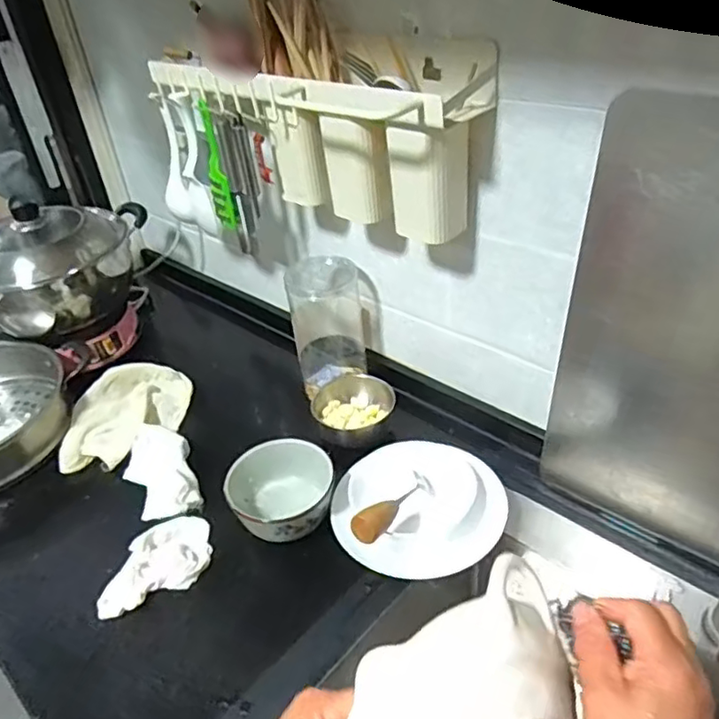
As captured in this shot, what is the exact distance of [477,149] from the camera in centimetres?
62.8

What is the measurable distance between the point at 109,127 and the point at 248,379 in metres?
0.542

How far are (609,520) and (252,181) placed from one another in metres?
0.594

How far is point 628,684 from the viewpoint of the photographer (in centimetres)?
31.9

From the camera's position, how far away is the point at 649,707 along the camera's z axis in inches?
12.03

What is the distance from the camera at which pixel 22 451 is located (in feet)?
2.692

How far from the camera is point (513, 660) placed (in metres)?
0.321

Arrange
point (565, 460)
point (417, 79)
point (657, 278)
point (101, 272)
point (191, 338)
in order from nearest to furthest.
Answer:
1. point (657, 278)
2. point (417, 79)
3. point (565, 460)
4. point (101, 272)
5. point (191, 338)

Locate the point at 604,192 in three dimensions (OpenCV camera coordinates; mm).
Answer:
(221, -151, 553)

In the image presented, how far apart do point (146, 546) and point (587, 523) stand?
50.6 centimetres

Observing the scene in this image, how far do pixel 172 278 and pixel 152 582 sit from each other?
63.1cm

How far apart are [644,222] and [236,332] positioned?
839mm

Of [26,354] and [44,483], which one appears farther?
[26,354]

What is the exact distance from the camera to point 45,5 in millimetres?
1007

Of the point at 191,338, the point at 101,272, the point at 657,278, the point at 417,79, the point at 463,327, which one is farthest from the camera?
the point at 191,338

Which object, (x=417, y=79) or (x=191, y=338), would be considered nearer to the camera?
(x=417, y=79)

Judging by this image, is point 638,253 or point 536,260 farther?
point 536,260

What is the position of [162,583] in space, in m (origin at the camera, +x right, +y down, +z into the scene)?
(-0.215, 0.245, 0.669)

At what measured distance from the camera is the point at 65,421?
2.838 ft

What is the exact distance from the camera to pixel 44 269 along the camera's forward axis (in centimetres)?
89.9

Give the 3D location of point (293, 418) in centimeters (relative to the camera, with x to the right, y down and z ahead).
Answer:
(-13.2, 11.8, 122.6)

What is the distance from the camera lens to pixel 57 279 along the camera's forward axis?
910 millimetres

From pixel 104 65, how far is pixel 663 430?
40.75 inches
